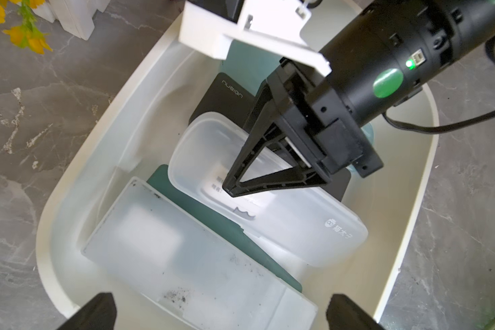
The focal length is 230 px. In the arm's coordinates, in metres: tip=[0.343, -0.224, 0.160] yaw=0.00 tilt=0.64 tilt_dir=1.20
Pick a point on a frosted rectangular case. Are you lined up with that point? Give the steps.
Frosted rectangular case: at (189, 272)
Spot straight below the gripper: (186, 256)
Gap right in the picture ≈ 0.003 m
Gap up in the picture ≈ -0.014 m
Picture right, in the arm's axes = (cos(yaw), sin(yaw)) = (cos(0.00), sin(0.00)) = (1.000, 0.000)
Picture up, in the arm's axes = (-sin(yaw), cos(yaw)) = (0.000, 1.000)
Move = gap right · picture right + gap up · picture up = 0.003 · (1.000, 0.000) + (-0.014) · (0.000, 1.000) = (0.003, -0.014) m
New position = tip + move = (0.343, -0.224) + (0.003, -0.014) = (0.346, -0.238) m
Distance to move = √(0.003² + (-0.014)²) = 0.014 m
Lined up (within 0.02 m)? 0.014 < 0.02, so yes
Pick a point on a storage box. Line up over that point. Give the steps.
Storage box: at (80, 192)
Spot straight below the gripper: (186, 256)
Gap right in the picture ≈ -0.082 m
Gap up in the picture ≈ 0.049 m
Picture right, in the arm's axes = (cos(yaw), sin(yaw)) = (cos(0.00), sin(0.00)) = (1.000, 0.000)
Picture up, in the arm's axes = (-sin(yaw), cos(yaw)) = (0.000, 1.000)
Move = gap right · picture right + gap up · picture up = -0.082 · (1.000, 0.000) + 0.049 · (0.000, 1.000) = (-0.082, 0.049) m
New position = tip + move = (0.343, -0.224) + (-0.082, 0.049) = (0.261, -0.175) m
Distance to move = √((-0.082)² + 0.049²) = 0.096 m
Lined up before moving (within 0.02 m)? 0.096 ≥ 0.02, so no
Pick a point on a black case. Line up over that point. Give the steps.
Black case: at (217, 98)
Spot straight below the gripper: (186, 256)
Gap right in the picture ≈ 0.034 m
Gap up in the picture ≈ 0.148 m
Picture right, in the arm's axes = (cos(yaw), sin(yaw)) = (cos(0.00), sin(0.00)) = (1.000, 0.000)
Picture up, in the arm's axes = (-sin(yaw), cos(yaw)) = (0.000, 1.000)
Move = gap right · picture right + gap up · picture up = 0.034 · (1.000, 0.000) + 0.148 · (0.000, 1.000) = (0.034, 0.148) m
New position = tip + move = (0.343, -0.224) + (0.034, 0.148) = (0.377, -0.076) m
Distance to move = √(0.034² + 0.148²) = 0.152 m
Lined up before moving (within 0.02 m)? 0.152 ≥ 0.02, so no
